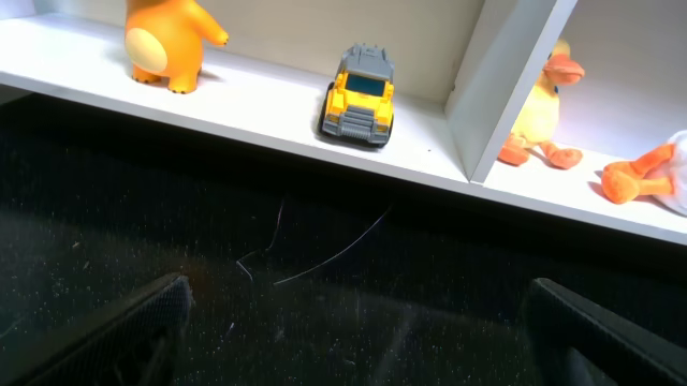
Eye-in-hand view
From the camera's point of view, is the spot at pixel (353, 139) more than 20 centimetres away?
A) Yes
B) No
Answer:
A) Yes
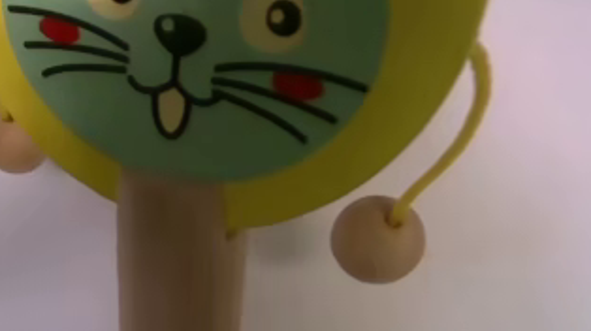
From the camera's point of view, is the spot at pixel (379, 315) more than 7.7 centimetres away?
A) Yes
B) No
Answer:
A) Yes
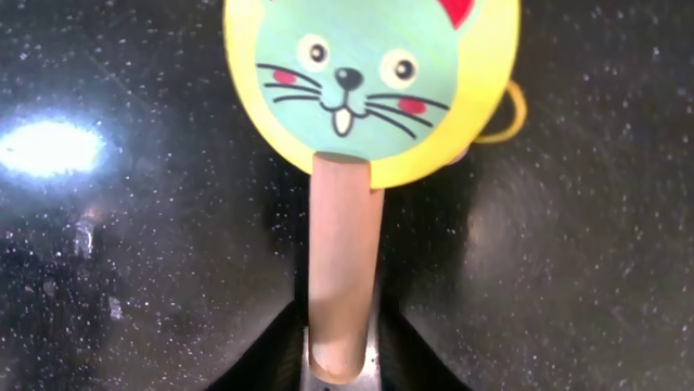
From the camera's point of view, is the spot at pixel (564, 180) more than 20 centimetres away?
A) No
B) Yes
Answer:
A) No
